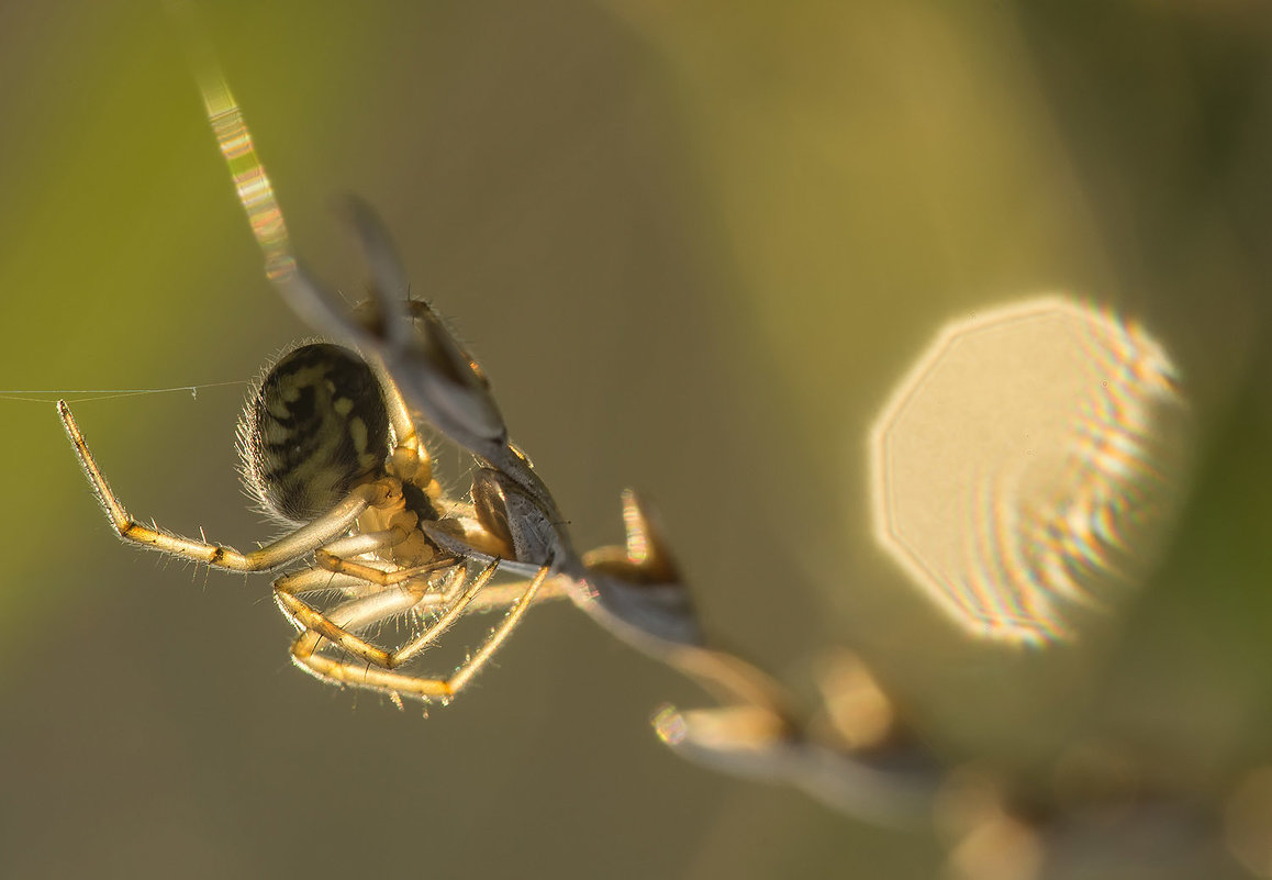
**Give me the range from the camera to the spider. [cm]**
3.3

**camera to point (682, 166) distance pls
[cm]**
4.1

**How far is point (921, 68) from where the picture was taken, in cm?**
3.4

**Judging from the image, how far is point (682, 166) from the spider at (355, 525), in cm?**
1.4

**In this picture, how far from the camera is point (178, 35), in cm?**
3.7

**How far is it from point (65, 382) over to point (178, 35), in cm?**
0.9

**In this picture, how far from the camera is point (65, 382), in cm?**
3.8

